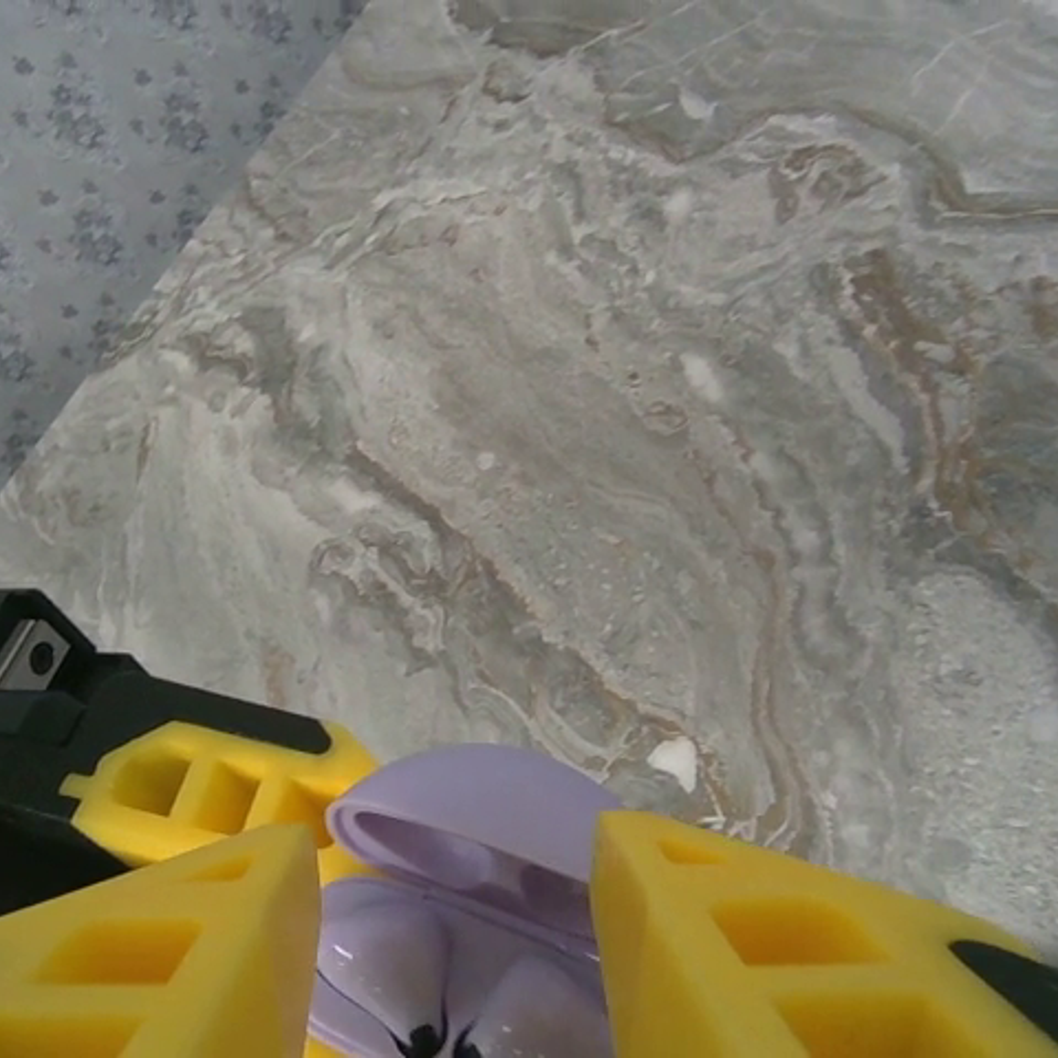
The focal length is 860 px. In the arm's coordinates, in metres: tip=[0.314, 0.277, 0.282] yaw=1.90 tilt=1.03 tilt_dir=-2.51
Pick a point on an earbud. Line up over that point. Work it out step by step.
Earbud: pixel (384, 953)
Spot straight below the gripper: (496, 868)
Error right in the picture ≈ -0.015 m
Error up in the picture ≈ -0.009 m
Picture right, in the arm's axes = (cos(yaw), sin(yaw)) = (cos(1.90), sin(1.90)) = (-0.323, 0.946)
Picture up, in the arm's axes = (-sin(yaw), cos(yaw)) = (-0.946, -0.323)
Move = error right · picture right + error up · picture up = -0.015 · (-0.323, 0.946) + (-0.009) · (-0.946, -0.323) = (0.013, -0.011) m
Goal = tip + move = (0.314, 0.277) + (0.013, -0.011) = (0.327, 0.266) m
Distance to move = √(0.013² + (-0.011)²) = 0.017 m
Lined up already (within 0.02 m)? 0.017 < 0.02, so yes
